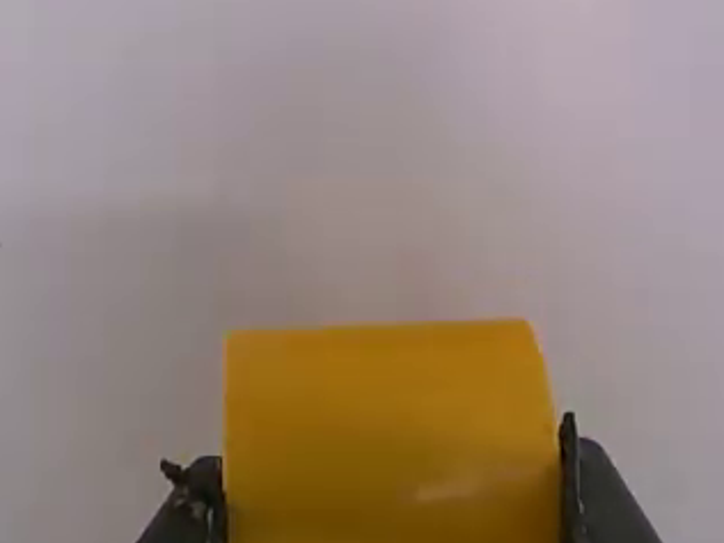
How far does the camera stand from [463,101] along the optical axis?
0.402 ft

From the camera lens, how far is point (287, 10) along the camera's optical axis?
0.120m

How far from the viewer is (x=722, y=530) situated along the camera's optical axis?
138mm

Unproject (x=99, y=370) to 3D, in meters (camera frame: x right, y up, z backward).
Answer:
(-0.039, -0.014, -0.133)

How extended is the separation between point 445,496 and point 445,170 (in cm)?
5.5

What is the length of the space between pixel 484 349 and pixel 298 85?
5.0 cm

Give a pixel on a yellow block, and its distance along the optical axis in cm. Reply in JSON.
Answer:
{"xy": [392, 452], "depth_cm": 8.4}

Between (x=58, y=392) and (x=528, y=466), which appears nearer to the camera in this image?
(x=528, y=466)

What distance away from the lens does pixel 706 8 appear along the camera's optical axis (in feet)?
0.391

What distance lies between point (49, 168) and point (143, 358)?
0.031m

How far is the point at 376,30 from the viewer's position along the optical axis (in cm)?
12.0

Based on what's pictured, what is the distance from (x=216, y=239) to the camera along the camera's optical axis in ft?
0.419

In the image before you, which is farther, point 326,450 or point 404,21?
point 404,21

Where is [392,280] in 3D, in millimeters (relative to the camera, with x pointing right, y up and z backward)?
(4, -1, -129)

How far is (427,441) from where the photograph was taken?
85 mm

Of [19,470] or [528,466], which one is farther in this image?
[19,470]

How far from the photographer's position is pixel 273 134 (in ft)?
0.406

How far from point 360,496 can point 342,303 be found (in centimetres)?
5.1
